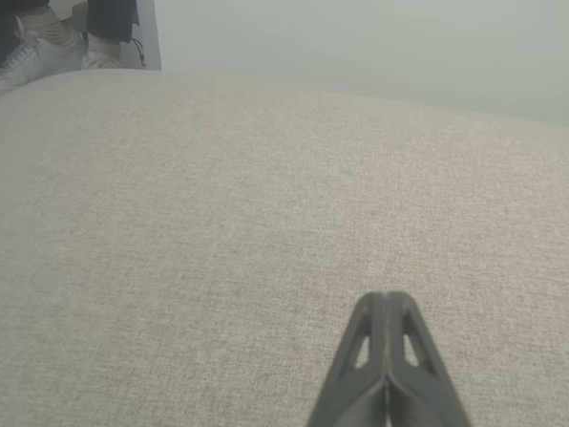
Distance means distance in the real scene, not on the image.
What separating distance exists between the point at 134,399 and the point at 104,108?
0.940 ft

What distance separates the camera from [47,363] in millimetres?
203

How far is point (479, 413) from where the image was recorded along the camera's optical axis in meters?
0.172

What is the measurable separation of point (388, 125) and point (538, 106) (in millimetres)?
492

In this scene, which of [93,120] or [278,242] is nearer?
[278,242]

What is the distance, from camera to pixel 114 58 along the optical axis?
1320 mm

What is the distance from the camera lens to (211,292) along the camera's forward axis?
0.229 meters

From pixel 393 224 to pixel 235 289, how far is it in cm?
10.0

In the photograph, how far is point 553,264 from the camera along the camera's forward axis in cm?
23.9

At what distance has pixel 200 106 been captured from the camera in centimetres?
42.2

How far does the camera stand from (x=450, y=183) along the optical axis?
0.309m

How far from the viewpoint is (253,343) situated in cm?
20.5

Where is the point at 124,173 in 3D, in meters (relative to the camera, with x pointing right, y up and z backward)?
(-0.094, 0.023, -0.318)

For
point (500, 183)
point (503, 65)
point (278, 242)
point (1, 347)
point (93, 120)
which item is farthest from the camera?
point (503, 65)

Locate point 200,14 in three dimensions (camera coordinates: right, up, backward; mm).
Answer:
(-126, 313, -831)

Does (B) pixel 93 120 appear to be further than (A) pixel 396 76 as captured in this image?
No

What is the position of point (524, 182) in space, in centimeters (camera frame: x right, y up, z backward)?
(17.1, 2.4, -31.4)

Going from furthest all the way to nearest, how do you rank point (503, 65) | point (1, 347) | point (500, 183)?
point (503, 65)
point (500, 183)
point (1, 347)

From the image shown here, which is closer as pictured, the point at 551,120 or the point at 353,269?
the point at 353,269

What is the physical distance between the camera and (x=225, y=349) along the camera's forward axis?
20.3cm

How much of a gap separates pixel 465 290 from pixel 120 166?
0.741ft

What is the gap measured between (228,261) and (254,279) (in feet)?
0.063

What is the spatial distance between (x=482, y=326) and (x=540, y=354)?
30 mm
